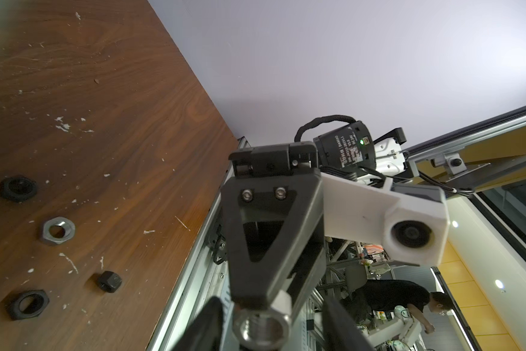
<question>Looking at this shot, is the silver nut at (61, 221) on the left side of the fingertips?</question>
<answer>Yes</answer>
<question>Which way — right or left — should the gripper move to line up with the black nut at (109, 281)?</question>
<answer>left</answer>
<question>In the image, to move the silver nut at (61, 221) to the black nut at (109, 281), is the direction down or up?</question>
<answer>down</answer>
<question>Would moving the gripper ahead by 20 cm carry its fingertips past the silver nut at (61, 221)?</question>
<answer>Yes</answer>
